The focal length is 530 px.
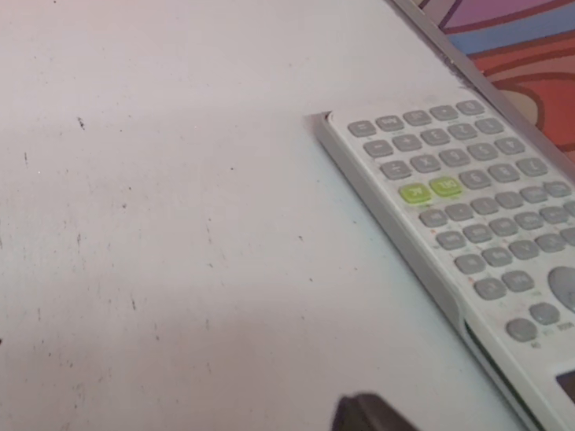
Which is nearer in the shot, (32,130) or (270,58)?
(32,130)

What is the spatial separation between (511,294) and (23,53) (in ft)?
0.76

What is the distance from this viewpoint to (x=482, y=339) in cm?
22.1

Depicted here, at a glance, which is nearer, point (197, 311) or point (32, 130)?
point (197, 311)

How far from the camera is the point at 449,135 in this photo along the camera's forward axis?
27.7cm

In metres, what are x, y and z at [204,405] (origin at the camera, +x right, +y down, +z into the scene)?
(-0.028, 0.056, 0.182)

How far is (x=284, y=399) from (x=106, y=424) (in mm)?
58

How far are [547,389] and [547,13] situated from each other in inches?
9.39

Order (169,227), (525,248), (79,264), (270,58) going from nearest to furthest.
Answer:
(79,264), (169,227), (525,248), (270,58)

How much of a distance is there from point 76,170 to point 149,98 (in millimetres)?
59

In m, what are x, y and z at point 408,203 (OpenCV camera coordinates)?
(0.044, -0.006, 0.244)

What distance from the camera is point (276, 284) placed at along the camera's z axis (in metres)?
0.22

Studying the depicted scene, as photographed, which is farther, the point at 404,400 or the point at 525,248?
the point at 525,248

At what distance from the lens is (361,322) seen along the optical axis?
0.722ft

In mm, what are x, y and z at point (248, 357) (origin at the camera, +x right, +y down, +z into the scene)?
(-16, 45, 197)

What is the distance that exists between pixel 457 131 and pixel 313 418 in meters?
0.15

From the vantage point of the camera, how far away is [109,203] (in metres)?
0.21

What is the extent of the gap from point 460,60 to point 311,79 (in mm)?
114

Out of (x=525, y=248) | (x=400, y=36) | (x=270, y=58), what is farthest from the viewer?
(x=400, y=36)

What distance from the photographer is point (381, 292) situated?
0.756 feet

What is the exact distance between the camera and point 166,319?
194 mm

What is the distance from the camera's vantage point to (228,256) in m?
0.22

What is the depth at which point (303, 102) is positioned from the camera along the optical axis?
28.8 cm
